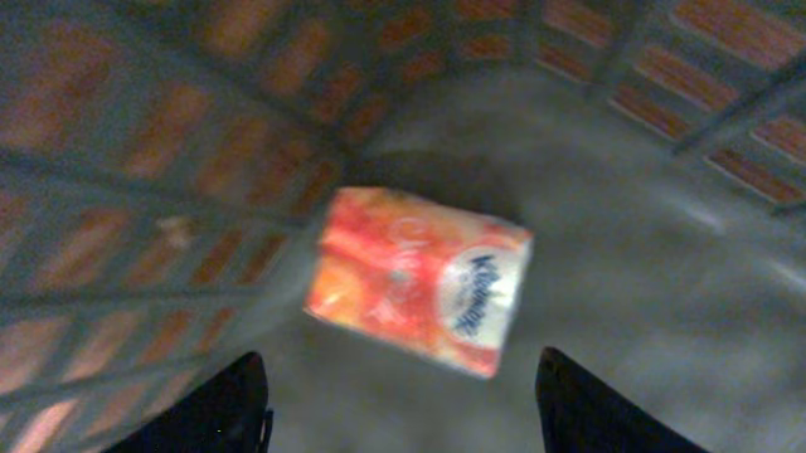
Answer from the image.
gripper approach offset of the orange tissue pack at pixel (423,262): 0.056 m
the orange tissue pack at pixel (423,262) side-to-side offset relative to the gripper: right by 0.008 m
